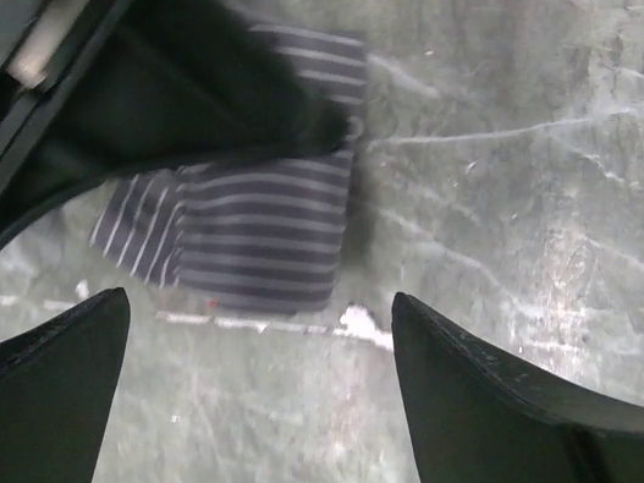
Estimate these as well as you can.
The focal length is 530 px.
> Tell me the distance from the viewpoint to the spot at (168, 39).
roughly 14.8 cm
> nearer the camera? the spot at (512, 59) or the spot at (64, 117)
the spot at (64, 117)
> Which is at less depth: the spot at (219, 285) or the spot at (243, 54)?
the spot at (243, 54)
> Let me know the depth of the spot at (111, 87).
roughly 14.5 cm
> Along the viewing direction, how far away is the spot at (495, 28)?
roughly 19.8 cm
